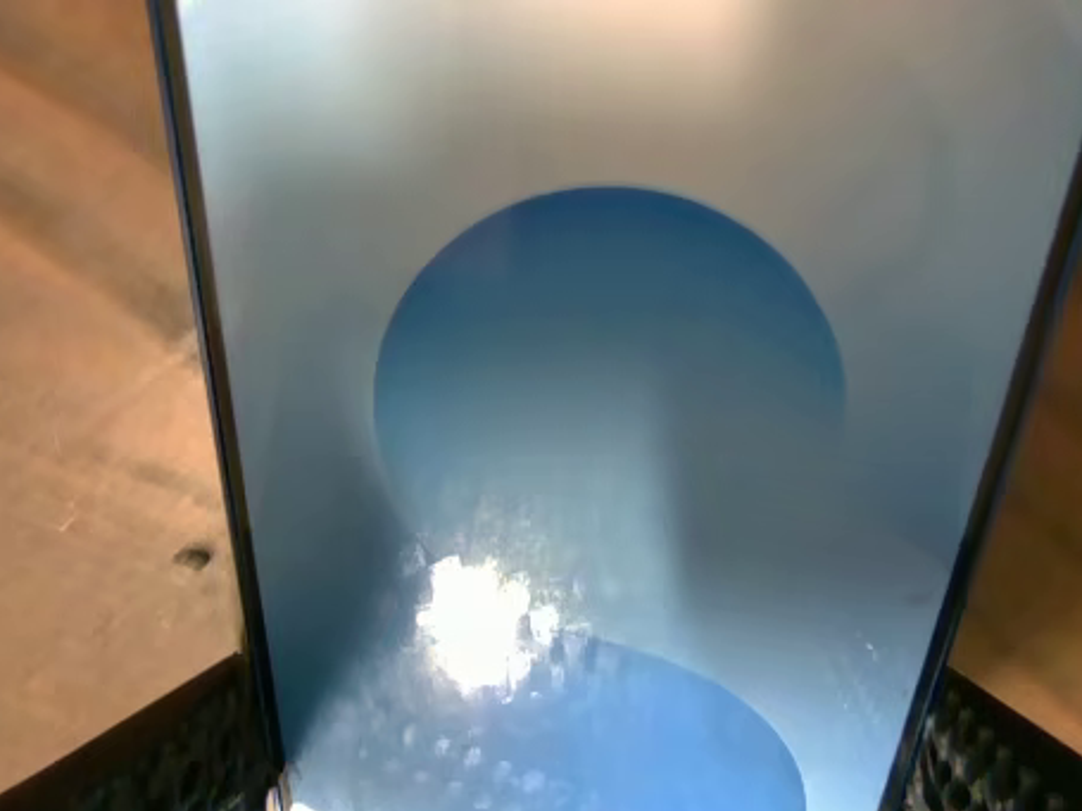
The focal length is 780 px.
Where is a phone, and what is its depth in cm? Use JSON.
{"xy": [631, 250], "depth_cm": 7.3}
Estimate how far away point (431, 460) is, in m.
0.08
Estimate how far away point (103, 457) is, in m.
0.09
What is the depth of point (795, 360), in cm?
7.6
